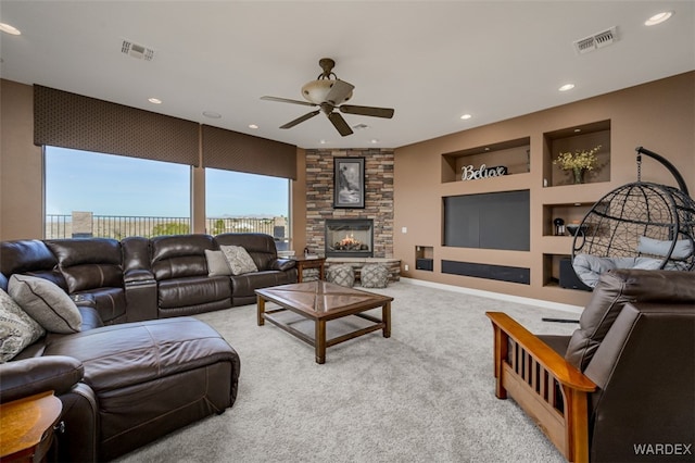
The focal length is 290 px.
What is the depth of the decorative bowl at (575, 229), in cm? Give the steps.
Endpoints: (565, 226), (589, 229)
Real size ≈ 31.7 cm
Size in pixels = √((589 - 565)² + (229 - 226)²) = 24 px
Depth = focal length · real size / size in pixels = 290 · 31.7 / 24 = 383.0 cm
